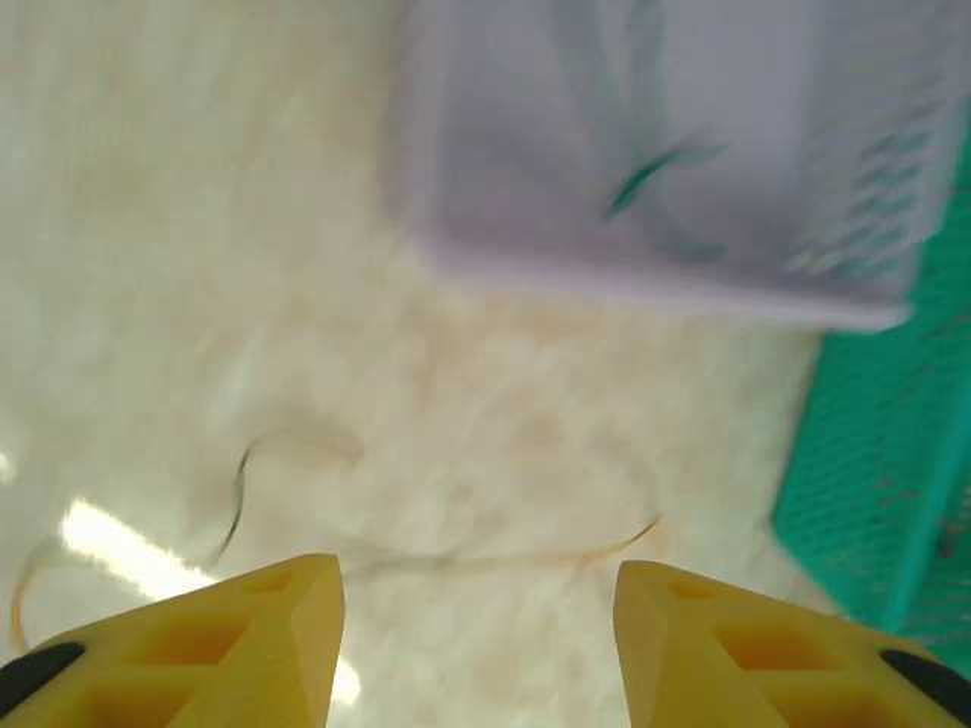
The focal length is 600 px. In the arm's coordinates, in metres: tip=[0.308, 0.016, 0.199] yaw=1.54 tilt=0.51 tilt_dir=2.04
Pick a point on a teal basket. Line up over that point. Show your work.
Teal basket: at (874, 499)
Going straight down, the gripper lands at: (291, 363)
Error right in the image ~ 0.293 m
Error up in the image ~ -0.088 m
Image right, in the arm's axes = (cos(yaw), sin(yaw)) = (cos(1.54), sin(1.54)) = (0.031, 1.000)
Image up, in the arm's axes = (-sin(yaw), cos(yaw)) = (-1.000, 0.031)
Move = error right * image right + error up * image up = 0.293 * (0.031, 1.000) + (-0.088) * (-1.000, 0.031) = (0.097, 0.290) m
Target = tip + move = (0.308, 0.016) + (0.097, 0.290) = (0.405, 0.306) m
Distance to move = sqrt(0.097**2 + 0.290**2) = 0.306 m
Lined up already (within 0.02 m)? 0.306 >= 0.02, so no
